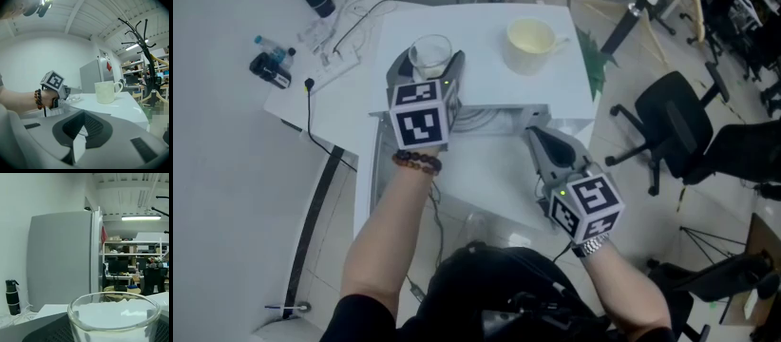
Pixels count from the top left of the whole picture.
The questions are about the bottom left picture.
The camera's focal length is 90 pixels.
1. How far off is the spot at 83,240 from whoever took this picture? Tell me briefly.
The camera is 0.62 m from the spot at 83,240.
2. Quick one: depth of the cup at 112,340? Tell me briefly.
Maybe 0.04 m.
3. How far back from the lens is the grey cabinet at 62,259? Tell me briefly.
Approximately 0.65 m.
